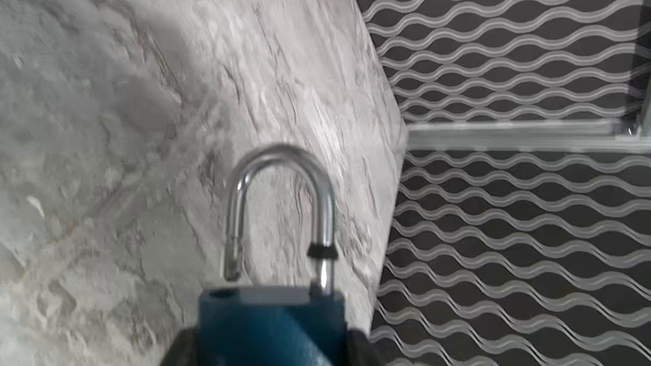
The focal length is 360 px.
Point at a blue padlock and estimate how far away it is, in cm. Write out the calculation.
Location: (270, 332)
Edges: (199, 305), (343, 305)
Size in pixels = 343 - 199 = 144 px
Physical size ≈ 3.5 cm
Depth = focal length × physical size / size in pixels = 360 × 3.5 / 144 = 8.8 cm
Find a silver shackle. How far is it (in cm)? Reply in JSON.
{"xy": [316, 175], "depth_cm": 9.7}
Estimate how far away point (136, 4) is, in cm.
26.9
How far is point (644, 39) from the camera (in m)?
0.52
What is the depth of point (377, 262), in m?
0.66
